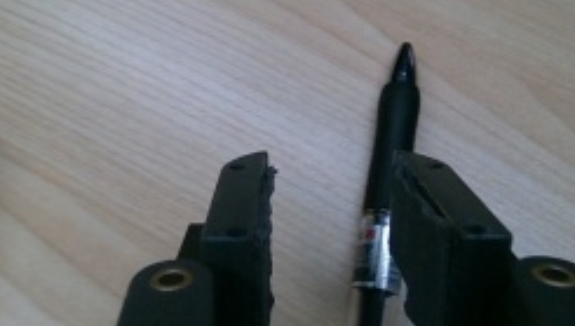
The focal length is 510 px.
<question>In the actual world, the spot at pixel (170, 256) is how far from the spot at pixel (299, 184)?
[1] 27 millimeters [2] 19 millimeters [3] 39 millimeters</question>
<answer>[3] 39 millimeters</answer>
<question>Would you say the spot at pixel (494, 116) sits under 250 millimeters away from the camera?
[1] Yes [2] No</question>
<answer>[1] Yes</answer>
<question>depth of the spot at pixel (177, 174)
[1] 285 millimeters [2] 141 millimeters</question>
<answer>[2] 141 millimeters</answer>
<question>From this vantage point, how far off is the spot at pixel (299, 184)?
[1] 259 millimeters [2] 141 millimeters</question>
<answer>[2] 141 millimeters</answer>
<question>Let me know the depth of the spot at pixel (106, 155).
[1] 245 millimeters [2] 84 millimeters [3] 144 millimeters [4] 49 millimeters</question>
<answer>[3] 144 millimeters</answer>
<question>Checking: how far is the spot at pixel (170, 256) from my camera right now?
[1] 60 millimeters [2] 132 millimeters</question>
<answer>[2] 132 millimeters</answer>
